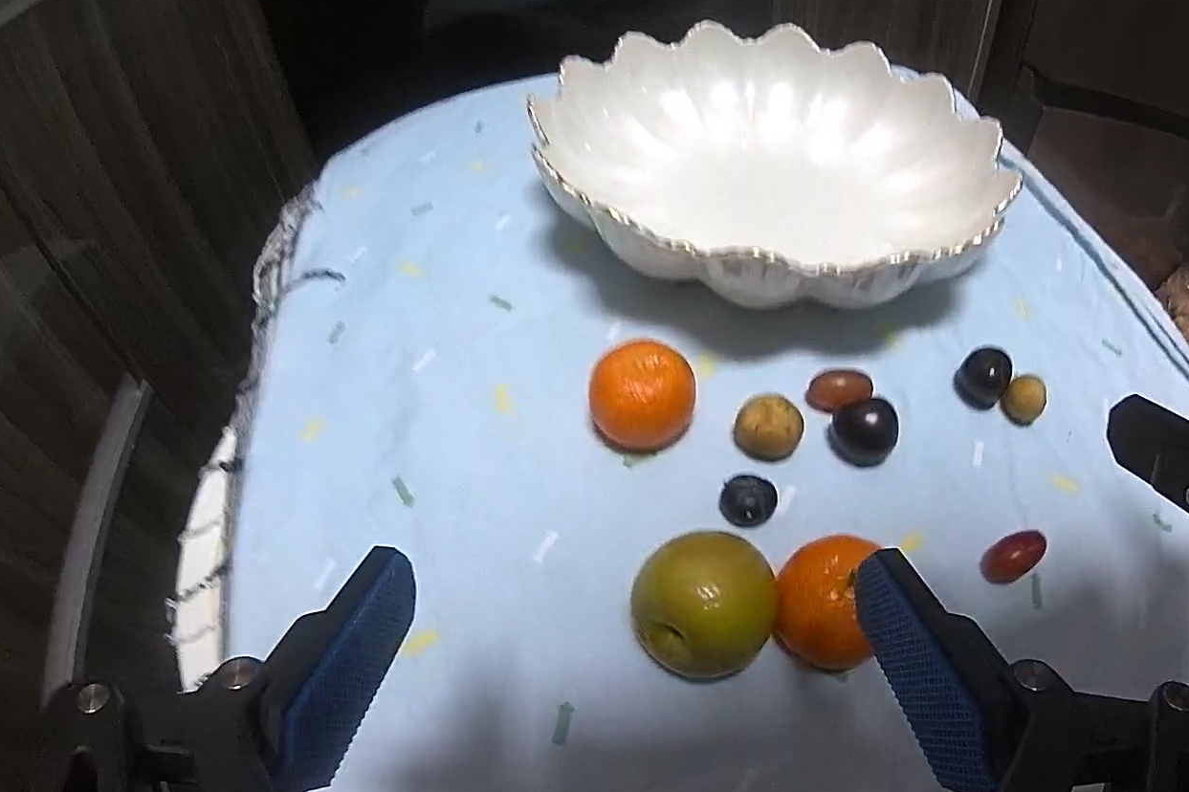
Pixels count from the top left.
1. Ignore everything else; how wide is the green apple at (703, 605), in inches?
roughly 1.8 in
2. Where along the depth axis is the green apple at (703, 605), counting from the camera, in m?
The camera is 0.164 m from the green apple at (703, 605).
